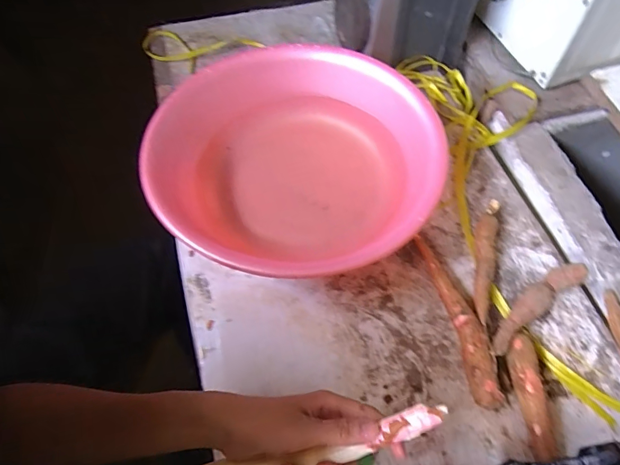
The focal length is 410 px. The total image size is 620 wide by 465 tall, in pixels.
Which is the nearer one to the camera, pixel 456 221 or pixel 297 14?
pixel 456 221

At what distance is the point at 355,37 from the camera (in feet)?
2.503

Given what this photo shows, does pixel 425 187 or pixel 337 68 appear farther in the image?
pixel 337 68

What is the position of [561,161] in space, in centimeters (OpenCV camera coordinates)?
(43.7, -12.3, 68.2)

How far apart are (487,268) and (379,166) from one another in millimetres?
227

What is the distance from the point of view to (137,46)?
128.6 cm

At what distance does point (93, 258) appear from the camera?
3.850 feet

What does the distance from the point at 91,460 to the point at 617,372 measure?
2.009 ft

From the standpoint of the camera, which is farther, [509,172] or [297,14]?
[297,14]

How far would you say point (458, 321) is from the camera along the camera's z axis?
0.534 metres

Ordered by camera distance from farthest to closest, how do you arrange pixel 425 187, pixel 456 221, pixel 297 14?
1. pixel 297 14
2. pixel 456 221
3. pixel 425 187

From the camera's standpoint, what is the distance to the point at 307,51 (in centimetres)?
69.9

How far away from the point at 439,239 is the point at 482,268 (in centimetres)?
8.1

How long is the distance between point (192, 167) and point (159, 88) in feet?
0.940

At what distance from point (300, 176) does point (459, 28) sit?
1.375 feet

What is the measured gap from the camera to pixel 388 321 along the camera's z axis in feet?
1.856

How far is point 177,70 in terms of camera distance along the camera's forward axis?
33.59 inches

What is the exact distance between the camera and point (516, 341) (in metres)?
0.511

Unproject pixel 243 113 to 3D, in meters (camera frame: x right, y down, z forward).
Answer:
(-0.111, -0.201, 0.710)

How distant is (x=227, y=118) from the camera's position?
0.700 metres

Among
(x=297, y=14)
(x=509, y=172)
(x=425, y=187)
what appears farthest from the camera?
(x=297, y=14)

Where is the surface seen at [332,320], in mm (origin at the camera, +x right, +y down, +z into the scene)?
(32, 121, 567)
